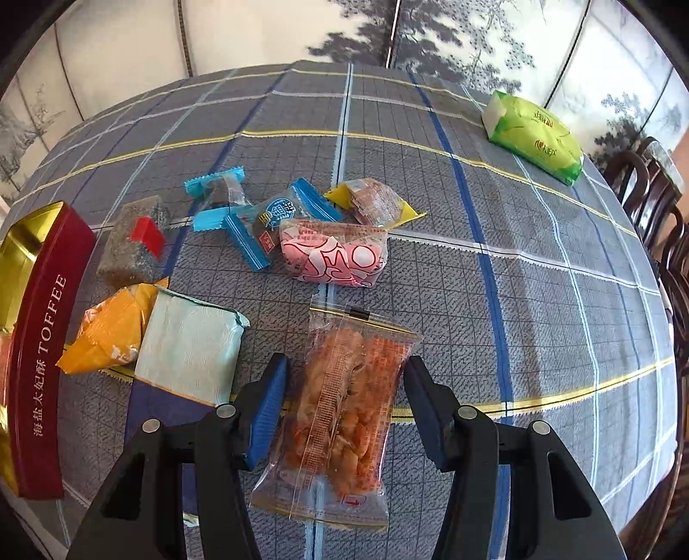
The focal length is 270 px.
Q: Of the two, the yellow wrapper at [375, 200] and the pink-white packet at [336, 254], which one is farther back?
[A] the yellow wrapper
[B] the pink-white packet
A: [A]
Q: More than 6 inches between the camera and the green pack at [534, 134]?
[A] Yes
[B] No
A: [A]
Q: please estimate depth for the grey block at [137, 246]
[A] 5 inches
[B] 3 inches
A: [A]
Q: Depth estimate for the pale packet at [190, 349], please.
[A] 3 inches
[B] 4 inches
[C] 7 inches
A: [B]
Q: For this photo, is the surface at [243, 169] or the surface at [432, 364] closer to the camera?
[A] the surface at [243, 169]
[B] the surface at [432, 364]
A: [B]
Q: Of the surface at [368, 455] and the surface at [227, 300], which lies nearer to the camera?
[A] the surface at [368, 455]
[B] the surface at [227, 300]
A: [A]
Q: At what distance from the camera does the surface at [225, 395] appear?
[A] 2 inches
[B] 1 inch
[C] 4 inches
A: [C]
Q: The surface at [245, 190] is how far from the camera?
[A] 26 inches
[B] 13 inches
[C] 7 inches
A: [C]
